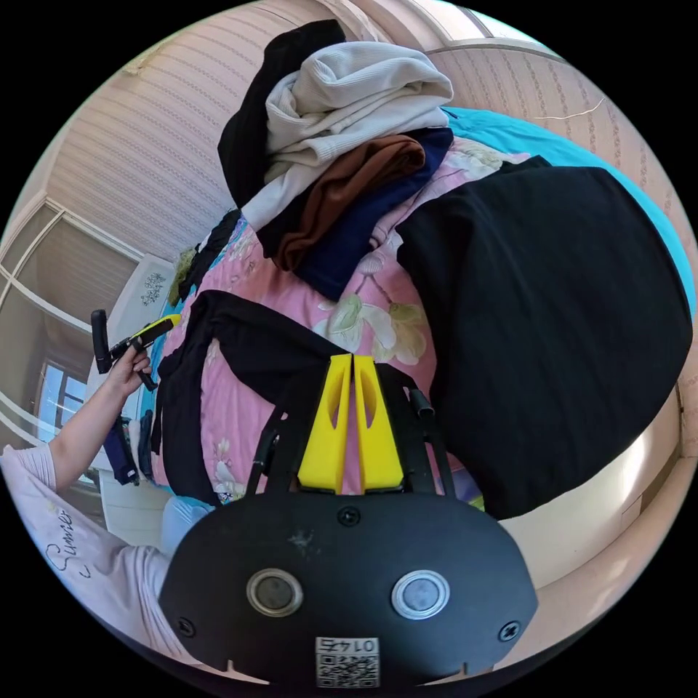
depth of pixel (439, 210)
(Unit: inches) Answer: 6 in
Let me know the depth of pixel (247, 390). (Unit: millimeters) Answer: 313 mm
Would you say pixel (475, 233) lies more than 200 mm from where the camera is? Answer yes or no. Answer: no
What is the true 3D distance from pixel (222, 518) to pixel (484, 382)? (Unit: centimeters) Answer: 14 cm
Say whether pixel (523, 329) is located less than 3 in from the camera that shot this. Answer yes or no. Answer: no
